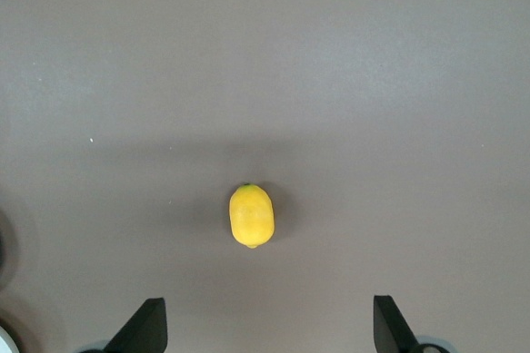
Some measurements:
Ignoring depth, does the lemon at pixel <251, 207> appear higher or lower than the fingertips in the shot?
Higher.

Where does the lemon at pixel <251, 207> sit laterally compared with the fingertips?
Left: 4.1 centimetres.

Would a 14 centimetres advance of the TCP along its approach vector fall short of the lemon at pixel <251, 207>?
Yes.

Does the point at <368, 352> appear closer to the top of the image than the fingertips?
No.

